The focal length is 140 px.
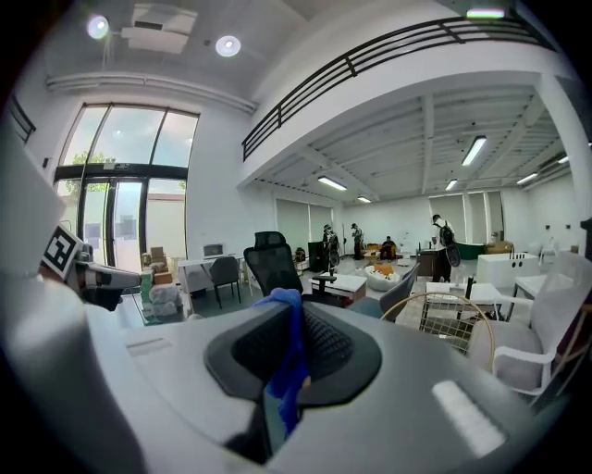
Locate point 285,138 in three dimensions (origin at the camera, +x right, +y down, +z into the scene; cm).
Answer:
(-21.1, -142.2, 180.5)

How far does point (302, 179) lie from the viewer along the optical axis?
3.670m

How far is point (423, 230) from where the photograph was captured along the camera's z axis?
12.683 feet

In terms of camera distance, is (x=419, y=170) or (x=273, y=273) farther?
(x=419, y=170)

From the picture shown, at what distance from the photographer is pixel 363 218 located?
17.927 ft

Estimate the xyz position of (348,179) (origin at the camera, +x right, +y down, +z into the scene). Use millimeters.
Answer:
(1291, -1502, 3473)

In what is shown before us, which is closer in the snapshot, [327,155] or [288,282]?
[288,282]

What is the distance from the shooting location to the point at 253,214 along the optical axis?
11.506ft

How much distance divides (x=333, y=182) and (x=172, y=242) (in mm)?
3843

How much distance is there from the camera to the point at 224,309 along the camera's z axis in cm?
181.0

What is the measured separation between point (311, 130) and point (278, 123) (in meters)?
1.135

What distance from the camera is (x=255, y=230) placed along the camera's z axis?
139.44 inches

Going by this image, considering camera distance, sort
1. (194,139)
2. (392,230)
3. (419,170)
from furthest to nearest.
(392,230) → (419,170) → (194,139)

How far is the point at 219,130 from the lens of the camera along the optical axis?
2752mm

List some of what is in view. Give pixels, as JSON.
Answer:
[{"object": "cloth", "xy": [295, 342]}]

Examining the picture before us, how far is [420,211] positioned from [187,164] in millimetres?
6958

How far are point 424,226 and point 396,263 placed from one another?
1610 millimetres

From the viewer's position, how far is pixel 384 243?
489.3 centimetres
